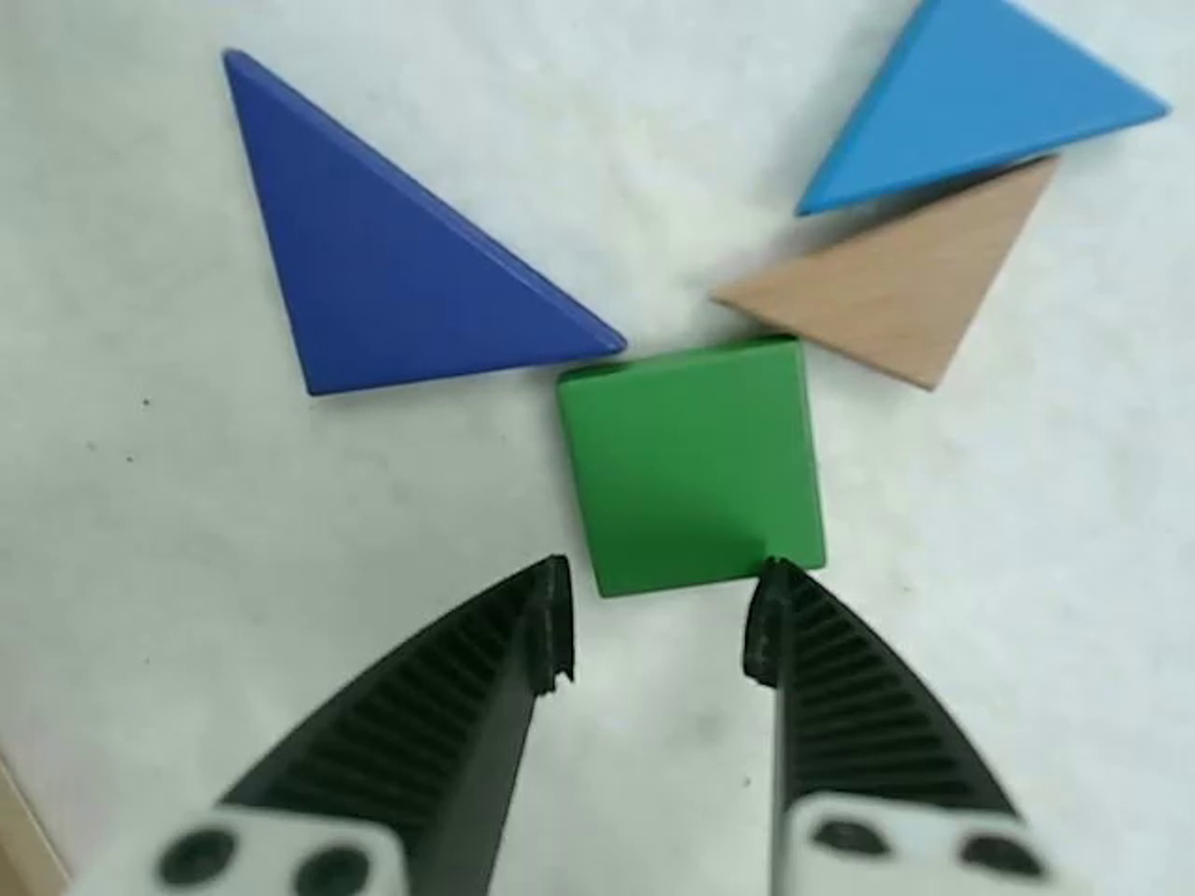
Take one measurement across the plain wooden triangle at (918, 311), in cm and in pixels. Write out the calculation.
Actual size ≈ 2.2 cm
Endpoints: (884, 223), (942, 374)
Apparent size = √((942 - 884)² + (374 - 223)²) = 162 px
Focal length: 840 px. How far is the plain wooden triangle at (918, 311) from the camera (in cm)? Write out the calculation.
Distance = focal length · actual size / apparent size = 840 · 2.2 / 162 = 11.4 cm
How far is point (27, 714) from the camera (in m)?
0.156
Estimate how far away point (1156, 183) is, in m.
0.114
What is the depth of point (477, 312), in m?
0.118
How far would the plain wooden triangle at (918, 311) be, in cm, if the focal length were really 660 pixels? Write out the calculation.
Distance = focal length · actual size / apparent size = 660 · 2.2 / 162 = 9.0 cm
